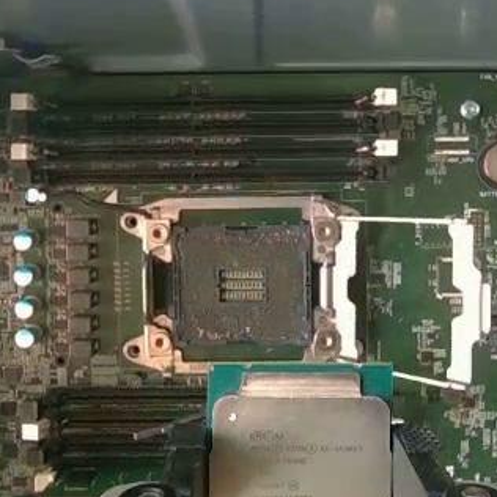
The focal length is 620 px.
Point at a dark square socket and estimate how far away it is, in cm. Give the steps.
Location: (236, 283)
Endpoints: (175, 286), (310, 286)
Apparent size = 310 - 175 = 135 px
Real size ≈ 5.8 cm
Distance = focal length * real size / apparent size = 620 * 5.8 / 135 = 26.6 cm
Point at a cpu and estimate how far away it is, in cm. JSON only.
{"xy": [299, 472], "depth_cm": 14.4}
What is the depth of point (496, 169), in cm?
26.7
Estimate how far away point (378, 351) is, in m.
0.273
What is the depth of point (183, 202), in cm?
27.1
